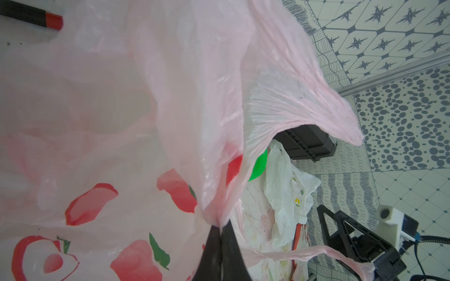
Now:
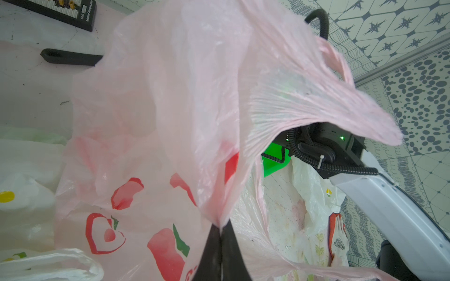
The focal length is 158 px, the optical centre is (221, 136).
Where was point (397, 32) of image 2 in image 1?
[374, 53]
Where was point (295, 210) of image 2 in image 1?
[264, 220]
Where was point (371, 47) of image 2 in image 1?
[349, 63]
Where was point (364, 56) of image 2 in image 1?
[342, 71]
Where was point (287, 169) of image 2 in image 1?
[260, 177]
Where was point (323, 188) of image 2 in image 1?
[293, 197]
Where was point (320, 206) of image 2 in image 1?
[289, 217]
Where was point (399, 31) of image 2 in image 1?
[376, 51]
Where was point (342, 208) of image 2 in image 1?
[307, 217]
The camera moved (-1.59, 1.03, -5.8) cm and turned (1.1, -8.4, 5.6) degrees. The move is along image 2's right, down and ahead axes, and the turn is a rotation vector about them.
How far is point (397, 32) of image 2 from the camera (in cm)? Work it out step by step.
Same point in image 1: (374, 53)
Lens distortion: small, but non-square pixels can throw off triangulation
Depth by eye: about 52.3 cm
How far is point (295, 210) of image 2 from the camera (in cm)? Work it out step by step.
Same point in image 1: (264, 220)
Lens distortion: small, but non-square pixels can throw off triangulation
Depth by eye: about 54.8 cm
